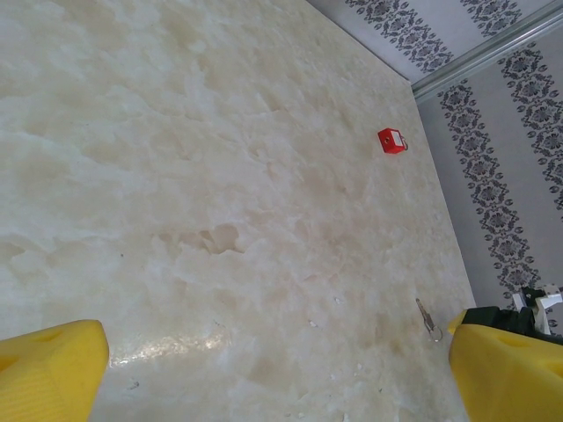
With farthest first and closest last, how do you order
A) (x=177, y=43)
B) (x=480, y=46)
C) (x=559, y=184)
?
(x=480, y=46)
(x=559, y=184)
(x=177, y=43)

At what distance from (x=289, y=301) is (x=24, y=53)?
0.286 m

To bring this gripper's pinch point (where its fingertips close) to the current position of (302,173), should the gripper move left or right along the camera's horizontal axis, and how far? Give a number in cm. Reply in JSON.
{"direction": "right", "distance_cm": 3.1}

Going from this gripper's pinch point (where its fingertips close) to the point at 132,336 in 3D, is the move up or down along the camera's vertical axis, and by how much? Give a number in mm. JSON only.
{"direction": "down", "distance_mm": 46}

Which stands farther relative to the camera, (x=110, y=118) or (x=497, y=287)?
(x=497, y=287)

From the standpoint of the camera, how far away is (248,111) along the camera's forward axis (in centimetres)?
37.8

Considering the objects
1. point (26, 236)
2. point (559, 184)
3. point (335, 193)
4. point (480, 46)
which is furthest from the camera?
point (480, 46)

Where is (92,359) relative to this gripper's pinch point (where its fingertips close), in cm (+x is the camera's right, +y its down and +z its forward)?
(-4.8, 0.4, -0.5)

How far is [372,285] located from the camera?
17.32 inches

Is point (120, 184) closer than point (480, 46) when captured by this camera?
Yes

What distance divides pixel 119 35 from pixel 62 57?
0.197ft

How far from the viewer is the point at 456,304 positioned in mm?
603

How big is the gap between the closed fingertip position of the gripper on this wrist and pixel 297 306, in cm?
25.1

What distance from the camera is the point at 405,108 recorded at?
0.748m

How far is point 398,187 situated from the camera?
1.939ft

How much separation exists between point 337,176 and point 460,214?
44.7 centimetres

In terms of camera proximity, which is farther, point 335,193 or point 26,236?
point 335,193

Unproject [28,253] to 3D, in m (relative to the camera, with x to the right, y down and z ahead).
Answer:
(-0.145, 0.023, 0.201)

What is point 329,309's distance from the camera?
367 mm

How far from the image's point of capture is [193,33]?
0.357m

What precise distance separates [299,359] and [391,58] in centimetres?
67.7

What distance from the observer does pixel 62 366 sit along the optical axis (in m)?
0.077

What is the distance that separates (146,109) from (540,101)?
0.758 m

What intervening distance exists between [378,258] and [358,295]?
81 mm

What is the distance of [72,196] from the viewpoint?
0.745ft

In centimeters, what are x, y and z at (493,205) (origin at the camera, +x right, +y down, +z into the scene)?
(45.8, -1.8, 71.9)

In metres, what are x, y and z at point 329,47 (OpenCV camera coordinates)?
(0.090, -0.278, 0.576)
